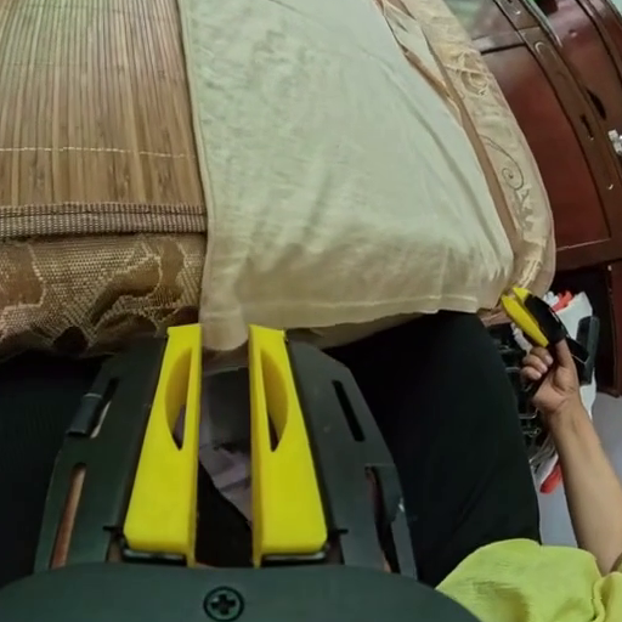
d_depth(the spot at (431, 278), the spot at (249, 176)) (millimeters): 219
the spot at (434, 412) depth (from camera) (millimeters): 491
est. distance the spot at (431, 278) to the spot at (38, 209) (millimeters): 449
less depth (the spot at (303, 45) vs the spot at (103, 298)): spot at (103, 298)
